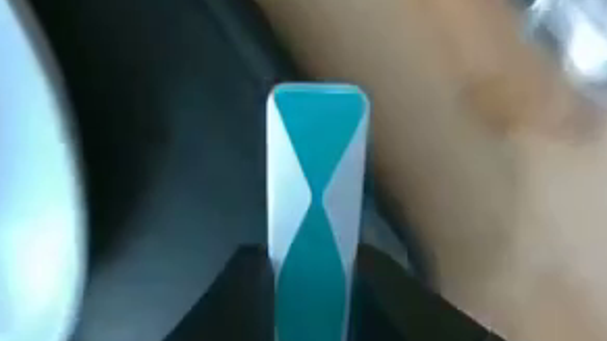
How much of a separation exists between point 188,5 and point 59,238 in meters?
0.079

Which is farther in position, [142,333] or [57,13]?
[142,333]

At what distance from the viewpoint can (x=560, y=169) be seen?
189 mm

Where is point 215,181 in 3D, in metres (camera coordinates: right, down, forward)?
(-0.028, 0.003, 0.206)

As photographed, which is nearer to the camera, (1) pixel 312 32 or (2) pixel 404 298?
(2) pixel 404 298

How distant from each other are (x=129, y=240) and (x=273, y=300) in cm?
14.3

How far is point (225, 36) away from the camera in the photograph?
0.590 ft

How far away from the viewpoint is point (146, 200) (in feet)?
0.704

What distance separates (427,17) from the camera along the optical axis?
175mm

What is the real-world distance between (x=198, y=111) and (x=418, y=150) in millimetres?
64

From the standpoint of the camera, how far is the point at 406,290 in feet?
0.292

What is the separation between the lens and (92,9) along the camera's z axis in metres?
0.186

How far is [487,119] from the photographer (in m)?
0.185

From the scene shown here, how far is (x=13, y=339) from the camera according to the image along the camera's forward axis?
220 millimetres

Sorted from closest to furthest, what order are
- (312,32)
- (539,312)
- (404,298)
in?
(404,298)
(312,32)
(539,312)

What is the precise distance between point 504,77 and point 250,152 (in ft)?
0.240

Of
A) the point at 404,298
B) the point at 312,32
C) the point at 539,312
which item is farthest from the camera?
the point at 539,312

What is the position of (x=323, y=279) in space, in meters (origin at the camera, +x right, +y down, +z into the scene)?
(0.003, 0.016, 0.098)

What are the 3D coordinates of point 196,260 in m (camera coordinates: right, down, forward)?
(-0.036, 0.030, 0.223)

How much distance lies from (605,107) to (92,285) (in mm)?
173

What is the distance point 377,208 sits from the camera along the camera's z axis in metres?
0.195

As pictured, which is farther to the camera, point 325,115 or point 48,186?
point 48,186

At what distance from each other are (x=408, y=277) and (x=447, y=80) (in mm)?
99
